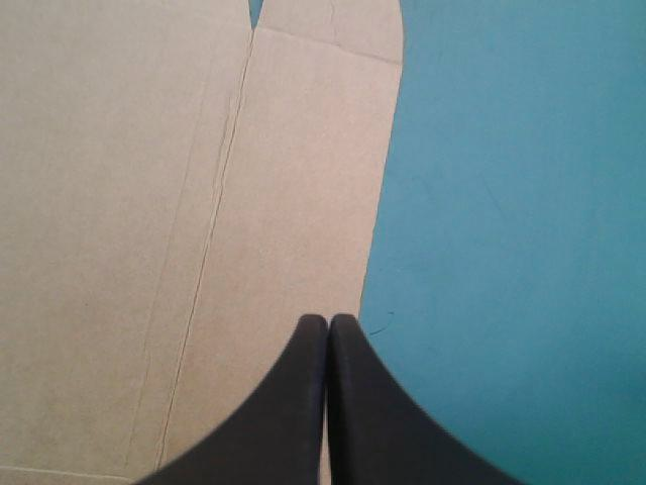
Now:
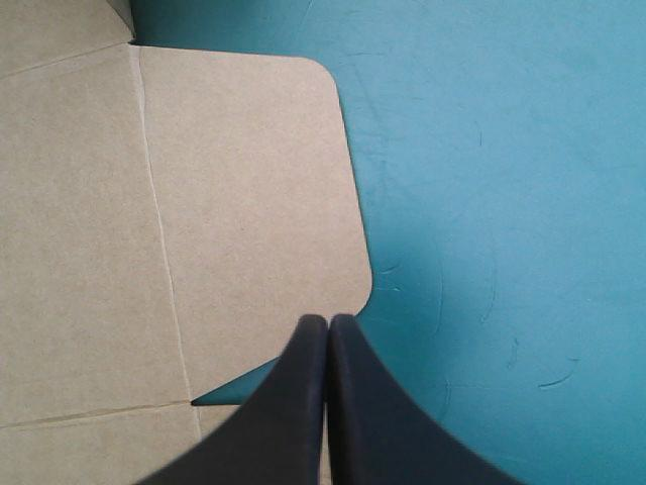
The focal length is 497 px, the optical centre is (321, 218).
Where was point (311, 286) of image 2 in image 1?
[196, 277]
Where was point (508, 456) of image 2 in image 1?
hidden
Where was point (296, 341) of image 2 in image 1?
on the gripper
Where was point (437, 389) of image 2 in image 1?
hidden
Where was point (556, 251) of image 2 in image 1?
[377, 237]
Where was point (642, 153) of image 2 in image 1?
[426, 169]
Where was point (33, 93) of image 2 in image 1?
out of view
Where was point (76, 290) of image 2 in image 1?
out of view
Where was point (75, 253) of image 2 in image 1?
out of view
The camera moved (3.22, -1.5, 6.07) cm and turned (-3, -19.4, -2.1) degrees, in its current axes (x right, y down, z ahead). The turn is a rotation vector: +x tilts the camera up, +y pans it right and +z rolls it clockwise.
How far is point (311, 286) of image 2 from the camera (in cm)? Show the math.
In image 1: (196, 277)
Lens distortion: small
With the camera's turn undone = (196, 277) rotated by (3, 19.4, 2.1) degrees = (366, 248)
Disparity in x = 366 - 311 = 55 px
Pixels from centre = 366 - 321 = 45 px
Depth = (focal length * move right - pixels from centre * move ahead) / disparity = (497 * 3.22 - 45 * 6.07) / 55 = (1600.34 - 273.15) / 55 = 1327.19 / 55 = 24.1 cm
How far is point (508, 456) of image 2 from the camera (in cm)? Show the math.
In image 1: hidden, so can't triangulate
Depth by eye: about 22.5 cm
